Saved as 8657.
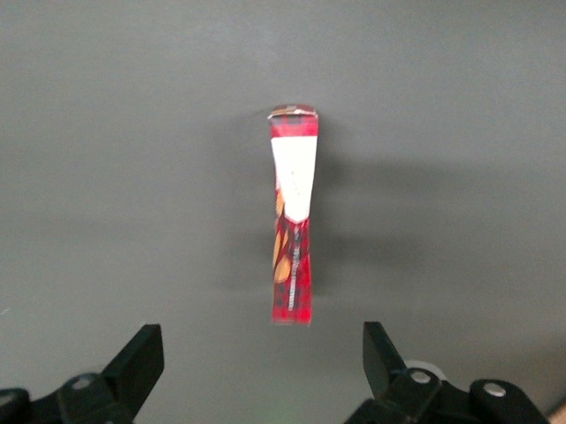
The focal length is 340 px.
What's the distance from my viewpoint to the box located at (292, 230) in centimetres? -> 31.7
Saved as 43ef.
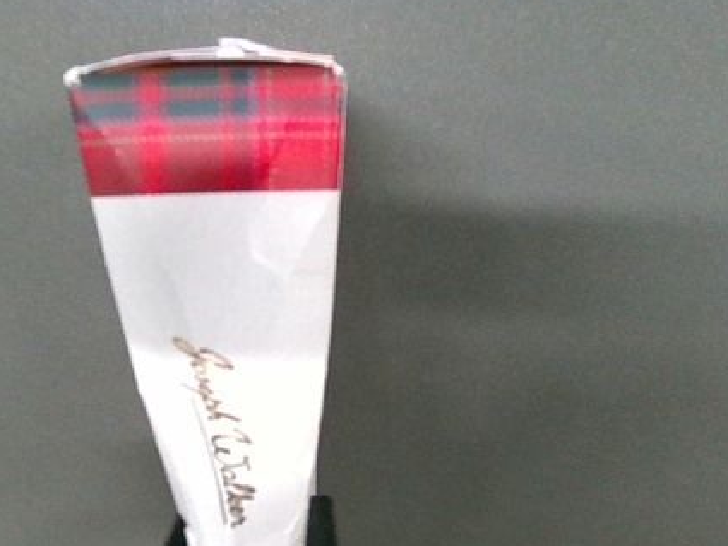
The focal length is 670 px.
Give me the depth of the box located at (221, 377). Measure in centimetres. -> 10.9
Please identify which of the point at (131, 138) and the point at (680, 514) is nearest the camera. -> point at (131, 138)
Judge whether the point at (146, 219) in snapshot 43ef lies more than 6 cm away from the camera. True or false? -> true
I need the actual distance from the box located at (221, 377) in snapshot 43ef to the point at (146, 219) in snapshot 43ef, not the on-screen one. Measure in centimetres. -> 2.9
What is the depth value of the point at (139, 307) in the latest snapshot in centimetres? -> 10.5
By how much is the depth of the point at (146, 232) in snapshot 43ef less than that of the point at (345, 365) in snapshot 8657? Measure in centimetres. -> 40.1
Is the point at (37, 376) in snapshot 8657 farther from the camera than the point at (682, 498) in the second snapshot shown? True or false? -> true
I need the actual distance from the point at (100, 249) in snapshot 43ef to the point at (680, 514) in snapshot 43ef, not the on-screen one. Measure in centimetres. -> 21.4
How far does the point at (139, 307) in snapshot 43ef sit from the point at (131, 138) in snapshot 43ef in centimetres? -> 2.7
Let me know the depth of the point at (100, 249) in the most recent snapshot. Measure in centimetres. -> 20.0
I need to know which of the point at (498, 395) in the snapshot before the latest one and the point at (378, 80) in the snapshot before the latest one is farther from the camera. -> point at (378, 80) in the snapshot before the latest one
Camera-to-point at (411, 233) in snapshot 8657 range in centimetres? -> 42.6
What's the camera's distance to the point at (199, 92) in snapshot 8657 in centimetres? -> 38.0
